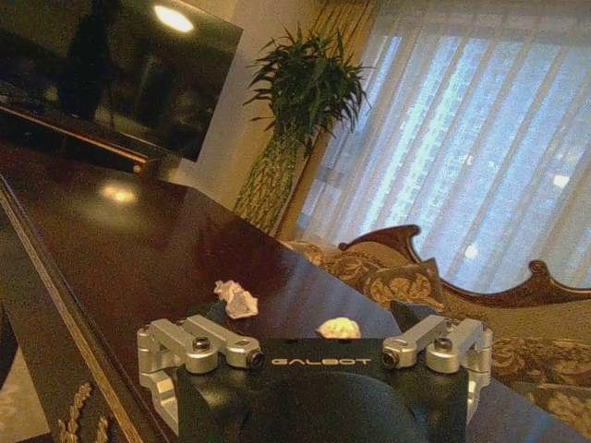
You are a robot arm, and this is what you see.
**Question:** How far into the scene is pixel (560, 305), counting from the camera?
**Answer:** 1.43 m

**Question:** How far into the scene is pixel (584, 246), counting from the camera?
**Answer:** 1.90 m

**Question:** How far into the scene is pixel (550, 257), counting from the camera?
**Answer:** 1.98 m

